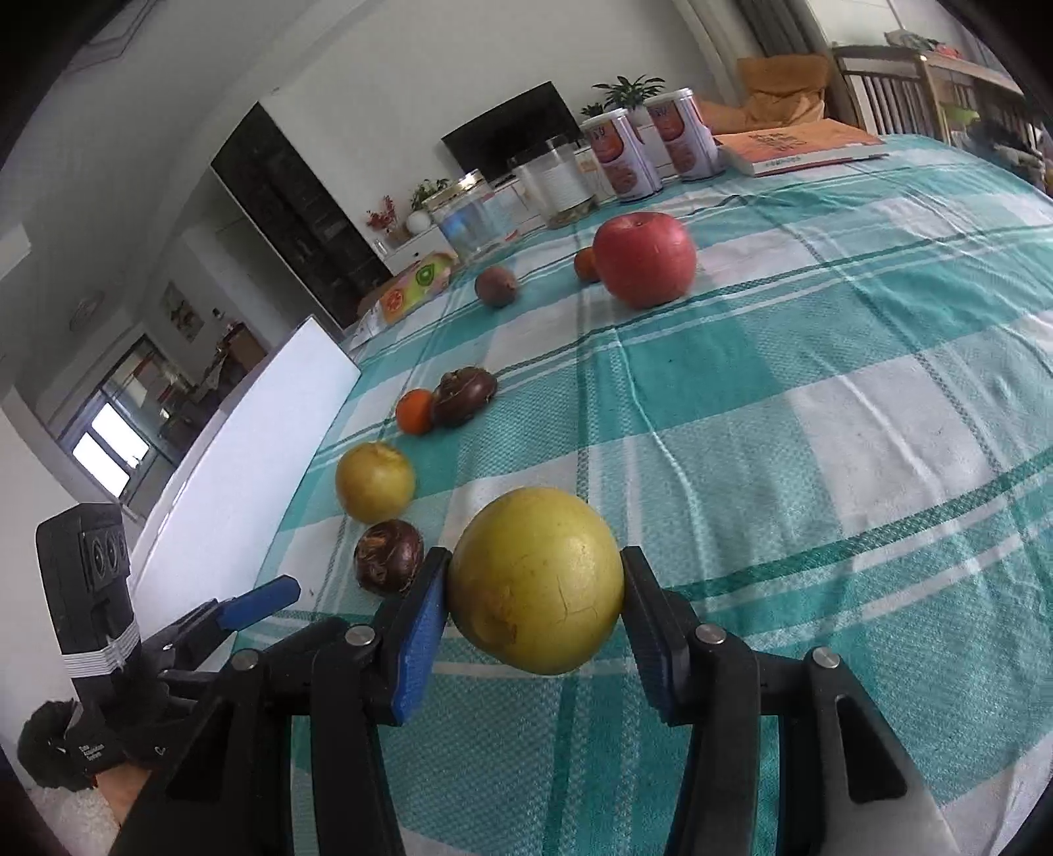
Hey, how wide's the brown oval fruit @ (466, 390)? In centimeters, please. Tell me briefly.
Roughly 4.6 centimetres.

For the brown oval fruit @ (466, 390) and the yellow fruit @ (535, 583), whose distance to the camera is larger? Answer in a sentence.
It would be the brown oval fruit.

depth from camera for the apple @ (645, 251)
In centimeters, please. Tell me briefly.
Maybe 21.1 centimetres.

